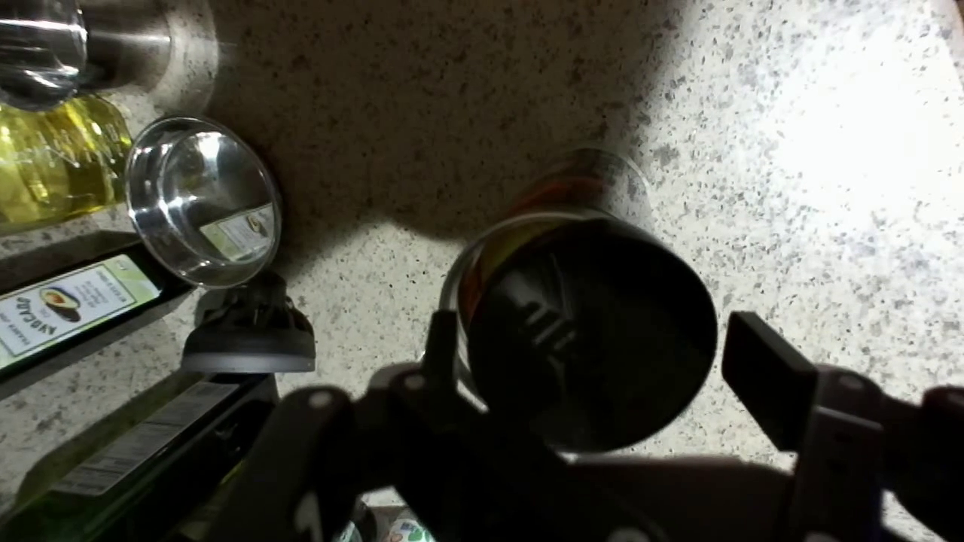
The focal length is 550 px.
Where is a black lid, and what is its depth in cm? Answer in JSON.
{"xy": [593, 324], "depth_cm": 15.9}
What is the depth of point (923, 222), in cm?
33.3
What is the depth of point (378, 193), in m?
0.409
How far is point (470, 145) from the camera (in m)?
0.382
